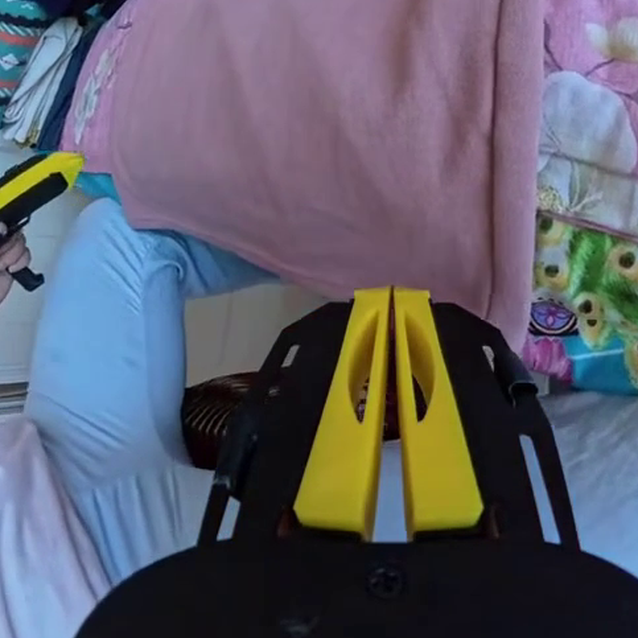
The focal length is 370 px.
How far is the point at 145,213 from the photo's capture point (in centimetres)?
46.9

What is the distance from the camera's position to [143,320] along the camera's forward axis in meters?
0.45

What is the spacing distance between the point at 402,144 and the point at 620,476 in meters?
0.22

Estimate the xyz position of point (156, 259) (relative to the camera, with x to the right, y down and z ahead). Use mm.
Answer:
(-239, -82, 519)

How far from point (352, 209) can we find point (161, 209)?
308 mm

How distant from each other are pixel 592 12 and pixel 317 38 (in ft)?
0.57

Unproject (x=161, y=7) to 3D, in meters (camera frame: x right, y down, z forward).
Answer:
(-0.244, -0.422, 0.391)

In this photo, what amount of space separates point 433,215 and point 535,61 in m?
0.10

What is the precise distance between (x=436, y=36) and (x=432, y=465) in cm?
20.2

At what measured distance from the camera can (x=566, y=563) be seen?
0.04 m

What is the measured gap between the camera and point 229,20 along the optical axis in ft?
0.91

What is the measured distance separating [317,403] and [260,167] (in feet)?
0.75

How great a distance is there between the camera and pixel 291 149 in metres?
0.24

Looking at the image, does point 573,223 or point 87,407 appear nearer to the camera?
point 573,223

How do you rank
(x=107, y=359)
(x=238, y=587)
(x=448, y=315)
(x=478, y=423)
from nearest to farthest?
1. (x=238, y=587)
2. (x=478, y=423)
3. (x=448, y=315)
4. (x=107, y=359)

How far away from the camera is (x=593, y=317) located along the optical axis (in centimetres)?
17.7

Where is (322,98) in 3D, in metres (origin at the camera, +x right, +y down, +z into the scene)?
(-0.002, -0.138, 0.211)

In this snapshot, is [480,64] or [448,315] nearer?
[448,315]

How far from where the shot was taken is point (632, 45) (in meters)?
0.10

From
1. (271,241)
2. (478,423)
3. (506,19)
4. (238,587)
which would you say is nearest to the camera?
(238,587)

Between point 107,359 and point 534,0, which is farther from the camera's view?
point 107,359

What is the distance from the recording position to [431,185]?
0.579 ft

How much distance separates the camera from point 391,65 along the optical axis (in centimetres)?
17.7
